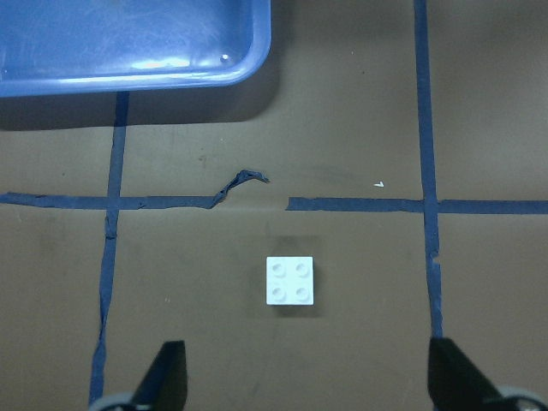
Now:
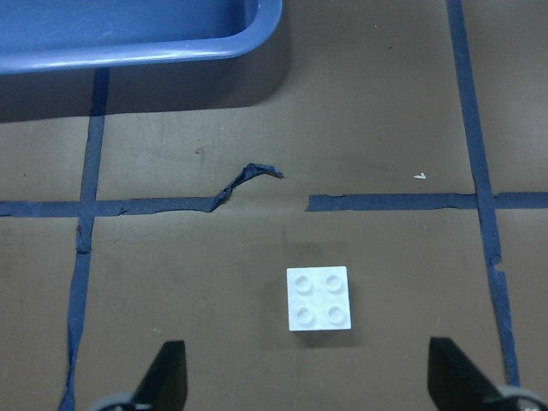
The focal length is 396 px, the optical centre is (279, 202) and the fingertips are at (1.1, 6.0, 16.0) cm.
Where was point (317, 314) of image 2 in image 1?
[288, 293]
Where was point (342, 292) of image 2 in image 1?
[308, 276]
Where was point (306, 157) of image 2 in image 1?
[289, 165]
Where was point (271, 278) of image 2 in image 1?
[256, 263]
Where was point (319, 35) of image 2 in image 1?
[304, 60]
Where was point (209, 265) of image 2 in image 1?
[208, 251]
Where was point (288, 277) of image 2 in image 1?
[268, 264]
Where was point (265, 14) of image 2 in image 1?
[256, 47]
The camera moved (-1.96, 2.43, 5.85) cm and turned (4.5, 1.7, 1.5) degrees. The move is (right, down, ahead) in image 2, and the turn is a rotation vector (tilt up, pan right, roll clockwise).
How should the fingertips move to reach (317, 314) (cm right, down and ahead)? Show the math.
Match in image 1: (288, 293)
Lens distortion: small
Corrected for the turn = (288, 293) rotated by (-4.5, -1.7, -1.5) degrees = (279, 326)
Parallax in x = 279 - 317 = -38 px
Pixels from centre = 279 - 279 = 0 px
Depth = (focal length * move right - pixels from centre * move ahead) / parallax = (396 * (-1.96) - 0 * 5.85) / (-38) = (-776.16 - 0) / (-38) = -776.16 / (-38) = 20.4 cm
Right of the camera = (x - centre x) * depth / focal length = (317 - 279) * 20.4 / 396 = 2.0 cm
Down from the camera = (y - centre y) * depth / focal length = (314 - 202) * 20.4 / 396 = 5.8 cm
Offset = (right, down, depth) - fingertips = (2.0, 5.8, 20.4) - (1.1, 6.0, 16.0) = (0.9, -0.2, 4.4) cm
Between the fingers? no
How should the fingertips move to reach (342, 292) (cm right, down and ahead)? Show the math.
Match in image 1: (308, 276)
Lens distortion: small
Corrected for the turn = (308, 276) rotated by (-4.5, -1.7, -1.5) degrees = (299, 308)
Parallax in x = 299 - 342 = -43 px
Pixels from centre = 299 - 279 = 20 px
Depth = (focal length * move right - pixels from centre * move ahead) / parallax = (396 * (-1.96) - 20 * 5.85) / (-43) = (-776.16 - 117) / (-43) = -893.16 / (-43) = 20.8 cm
Right of the camera = (x - centre x) * depth / focal length = (342 - 279) * 20.8 / 396 = 3.3 cm
Down from the camera = (y - centre y) * depth / focal length = (292 - 202) * 20.8 / 396 = 4.7 cm
Offset = (right, down, depth) - fingertips = (3.3, 4.7, 20.8) - (1.1, 6.0, 16.0) = (2.2, -1.3, 4.8) cm
Between the fingers? no
